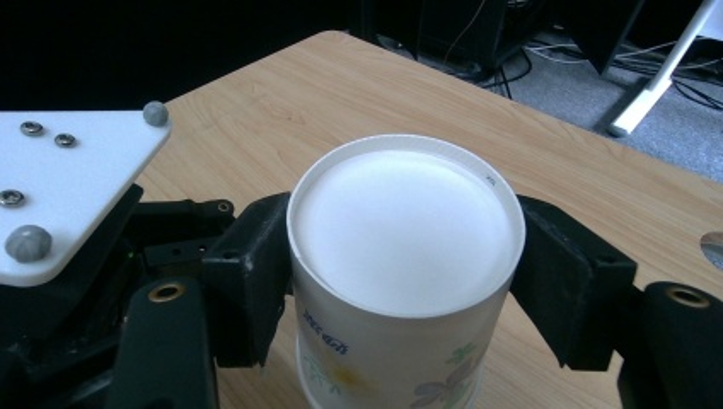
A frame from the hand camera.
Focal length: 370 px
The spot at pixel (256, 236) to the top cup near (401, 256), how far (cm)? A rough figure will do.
The distance is about 3 centimeters.
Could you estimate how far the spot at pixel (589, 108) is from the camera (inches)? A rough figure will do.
Estimated at 57 inches.
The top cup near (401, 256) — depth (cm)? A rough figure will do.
It's roughly 8 centimeters from the lens.
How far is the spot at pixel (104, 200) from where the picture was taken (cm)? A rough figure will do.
That's 9 centimeters.
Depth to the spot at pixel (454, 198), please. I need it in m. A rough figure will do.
About 0.09 meters.
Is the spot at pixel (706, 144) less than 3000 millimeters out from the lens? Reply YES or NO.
YES.
